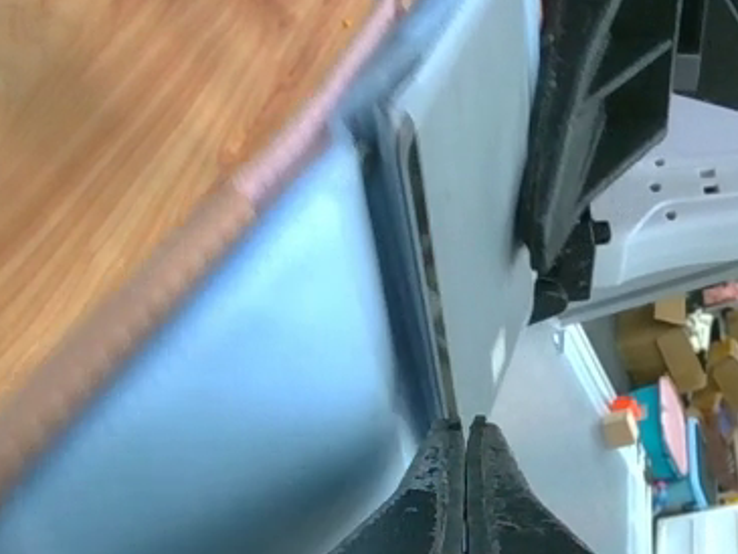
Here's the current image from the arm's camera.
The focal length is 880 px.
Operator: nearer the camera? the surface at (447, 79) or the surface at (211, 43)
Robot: surface at (447, 79)
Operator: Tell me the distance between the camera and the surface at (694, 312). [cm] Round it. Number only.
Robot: 409
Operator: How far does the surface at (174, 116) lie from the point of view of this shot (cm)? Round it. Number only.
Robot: 44
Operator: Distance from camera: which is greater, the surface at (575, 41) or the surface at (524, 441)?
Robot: surface at (524, 441)
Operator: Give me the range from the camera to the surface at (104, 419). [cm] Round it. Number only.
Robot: 9
